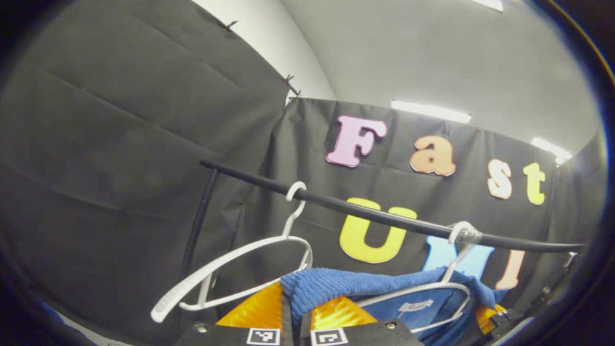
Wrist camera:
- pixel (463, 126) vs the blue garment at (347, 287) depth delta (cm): 96.9
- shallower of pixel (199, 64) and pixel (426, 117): pixel (199, 64)
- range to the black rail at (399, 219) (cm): 26.3
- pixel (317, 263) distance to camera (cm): 98.2
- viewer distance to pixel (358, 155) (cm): 119.1
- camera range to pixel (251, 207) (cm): 111.3
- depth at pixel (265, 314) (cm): 8.6
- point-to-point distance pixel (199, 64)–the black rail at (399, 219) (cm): 118.6
